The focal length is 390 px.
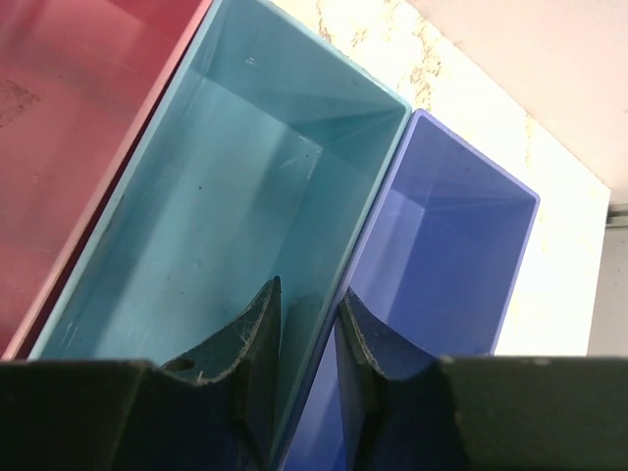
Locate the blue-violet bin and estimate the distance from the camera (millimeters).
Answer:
[443, 255], 211 millimeters

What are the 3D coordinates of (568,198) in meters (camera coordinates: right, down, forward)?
(0.301, -0.044, 0.447)

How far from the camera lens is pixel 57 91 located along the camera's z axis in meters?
0.167

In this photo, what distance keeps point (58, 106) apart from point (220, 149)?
71mm

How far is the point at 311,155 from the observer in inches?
8.16

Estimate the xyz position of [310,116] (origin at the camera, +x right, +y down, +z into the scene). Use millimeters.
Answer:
(-1, -58, 186)

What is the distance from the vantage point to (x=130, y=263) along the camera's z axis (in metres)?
0.170

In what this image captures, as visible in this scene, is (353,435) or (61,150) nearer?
(353,435)

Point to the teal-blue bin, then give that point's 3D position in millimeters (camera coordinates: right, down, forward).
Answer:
[227, 195], at (-43, -20, 193)

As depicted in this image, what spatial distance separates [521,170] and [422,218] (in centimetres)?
23.4

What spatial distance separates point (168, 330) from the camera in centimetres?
18.3

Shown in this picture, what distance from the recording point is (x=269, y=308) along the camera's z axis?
114 millimetres

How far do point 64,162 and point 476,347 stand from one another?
20.2cm

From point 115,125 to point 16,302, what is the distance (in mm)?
89

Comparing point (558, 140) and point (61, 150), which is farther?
point (558, 140)

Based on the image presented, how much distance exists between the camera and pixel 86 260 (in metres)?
0.110

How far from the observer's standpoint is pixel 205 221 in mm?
189

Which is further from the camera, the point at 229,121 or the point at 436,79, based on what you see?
the point at 436,79

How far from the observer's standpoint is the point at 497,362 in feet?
0.114
